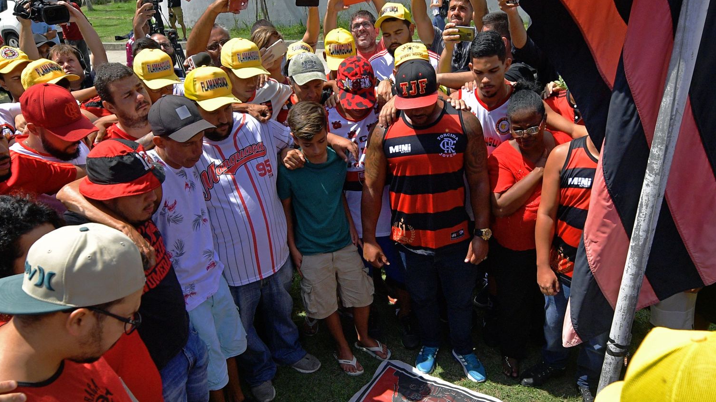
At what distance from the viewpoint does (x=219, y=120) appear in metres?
3.66

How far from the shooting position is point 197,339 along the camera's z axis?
336 cm

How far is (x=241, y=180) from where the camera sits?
12.2ft

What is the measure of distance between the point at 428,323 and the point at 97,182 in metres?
2.57

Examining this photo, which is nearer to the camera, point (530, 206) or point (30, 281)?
point (30, 281)

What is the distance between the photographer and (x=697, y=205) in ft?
8.07

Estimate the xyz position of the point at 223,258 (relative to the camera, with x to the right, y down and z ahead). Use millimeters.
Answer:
(-847, 370, 3715)

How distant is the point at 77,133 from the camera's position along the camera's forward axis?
3.84m

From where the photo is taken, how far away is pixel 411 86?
3783 mm

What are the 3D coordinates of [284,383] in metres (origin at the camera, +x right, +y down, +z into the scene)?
(-0.54, 1.37, 4.31)

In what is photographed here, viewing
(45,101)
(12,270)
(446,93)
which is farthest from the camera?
(446,93)

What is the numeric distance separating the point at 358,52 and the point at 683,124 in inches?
163

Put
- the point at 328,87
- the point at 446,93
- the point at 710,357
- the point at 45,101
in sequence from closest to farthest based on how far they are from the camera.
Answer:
the point at 710,357 → the point at 45,101 → the point at 328,87 → the point at 446,93

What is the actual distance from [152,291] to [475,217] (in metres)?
2.17

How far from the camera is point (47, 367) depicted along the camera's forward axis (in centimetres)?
172

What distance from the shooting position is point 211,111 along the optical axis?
3.63m

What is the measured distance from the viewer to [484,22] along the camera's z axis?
5.99m

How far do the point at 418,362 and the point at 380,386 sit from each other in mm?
386

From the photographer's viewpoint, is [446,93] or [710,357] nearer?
[710,357]

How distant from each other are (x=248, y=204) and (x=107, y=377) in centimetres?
179

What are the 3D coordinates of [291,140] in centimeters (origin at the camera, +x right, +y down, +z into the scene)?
(-46, -42, 415)

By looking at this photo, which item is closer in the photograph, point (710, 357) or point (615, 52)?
point (710, 357)

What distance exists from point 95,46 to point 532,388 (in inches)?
216
